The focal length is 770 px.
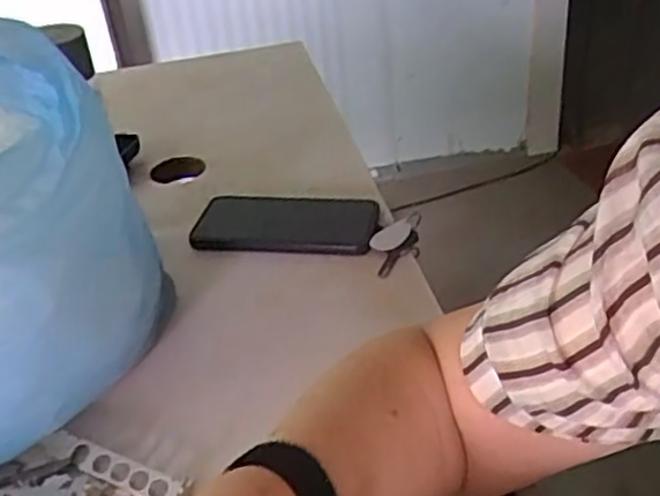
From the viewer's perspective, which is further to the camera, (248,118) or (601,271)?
(248,118)

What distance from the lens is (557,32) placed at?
1.852 m

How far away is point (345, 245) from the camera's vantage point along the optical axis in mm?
658

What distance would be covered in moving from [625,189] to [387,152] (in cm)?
161.2

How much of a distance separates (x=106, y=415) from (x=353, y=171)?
0.330m

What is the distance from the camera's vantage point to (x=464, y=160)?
1974 mm

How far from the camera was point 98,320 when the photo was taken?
0.469m

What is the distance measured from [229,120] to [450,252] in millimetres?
1089

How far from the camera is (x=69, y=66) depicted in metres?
0.489

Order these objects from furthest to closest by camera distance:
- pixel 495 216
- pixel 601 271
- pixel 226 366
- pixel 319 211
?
pixel 495 216 > pixel 319 211 > pixel 226 366 > pixel 601 271

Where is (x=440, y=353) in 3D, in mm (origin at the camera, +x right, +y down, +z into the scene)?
(60, 57, 416)

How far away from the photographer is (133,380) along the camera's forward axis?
547 mm

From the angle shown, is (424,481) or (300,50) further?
(300,50)

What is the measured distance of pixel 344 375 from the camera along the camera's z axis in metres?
0.383

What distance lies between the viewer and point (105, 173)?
1.632 feet

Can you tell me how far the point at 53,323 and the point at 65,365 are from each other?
1.65 inches

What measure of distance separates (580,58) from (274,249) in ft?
4.804

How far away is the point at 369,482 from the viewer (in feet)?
1.120

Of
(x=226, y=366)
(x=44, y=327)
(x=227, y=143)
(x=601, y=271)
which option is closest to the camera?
(x=601, y=271)

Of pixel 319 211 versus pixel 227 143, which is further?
pixel 227 143

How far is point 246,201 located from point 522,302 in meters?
0.405

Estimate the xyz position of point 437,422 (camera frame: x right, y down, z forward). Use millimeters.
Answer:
(54, 88, 384)

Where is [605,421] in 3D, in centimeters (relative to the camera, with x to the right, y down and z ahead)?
(12.3, 7.7, 34.0)
